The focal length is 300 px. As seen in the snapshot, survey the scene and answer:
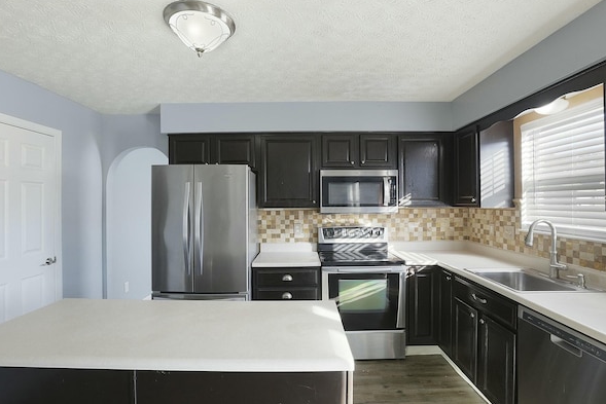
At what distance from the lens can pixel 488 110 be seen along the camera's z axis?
8.05 ft

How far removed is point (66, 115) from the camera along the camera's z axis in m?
2.90

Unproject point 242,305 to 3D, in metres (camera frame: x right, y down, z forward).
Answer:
(-0.30, 0.51, 1.48)

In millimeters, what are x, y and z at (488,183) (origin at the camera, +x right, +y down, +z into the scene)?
(1593, -158, 2625)

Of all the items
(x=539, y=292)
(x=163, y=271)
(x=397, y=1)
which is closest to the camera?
(x=397, y=1)

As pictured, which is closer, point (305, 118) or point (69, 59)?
point (69, 59)

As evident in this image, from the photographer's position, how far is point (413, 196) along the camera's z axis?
305cm

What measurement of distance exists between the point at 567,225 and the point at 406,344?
160cm

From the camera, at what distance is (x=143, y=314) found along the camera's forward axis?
1348 millimetres

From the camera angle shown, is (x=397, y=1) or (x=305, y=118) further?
(x=305, y=118)

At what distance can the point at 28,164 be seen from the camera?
2518 millimetres

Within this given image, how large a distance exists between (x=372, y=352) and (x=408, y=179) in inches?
65.6

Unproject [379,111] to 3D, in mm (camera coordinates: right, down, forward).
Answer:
(748, -888, 3004)

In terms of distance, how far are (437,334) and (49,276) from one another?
3.54 meters

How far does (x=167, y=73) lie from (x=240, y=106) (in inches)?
31.2

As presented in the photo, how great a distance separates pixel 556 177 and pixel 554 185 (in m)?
0.06

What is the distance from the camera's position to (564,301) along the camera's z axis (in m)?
1.63

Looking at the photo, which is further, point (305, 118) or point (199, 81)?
point (305, 118)

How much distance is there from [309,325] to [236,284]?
1424 mm

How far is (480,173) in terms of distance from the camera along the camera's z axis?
2.63 meters

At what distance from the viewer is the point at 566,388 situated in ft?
4.68

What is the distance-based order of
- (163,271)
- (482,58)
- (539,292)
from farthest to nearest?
(163,271) > (482,58) > (539,292)

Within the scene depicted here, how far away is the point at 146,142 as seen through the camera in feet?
11.1
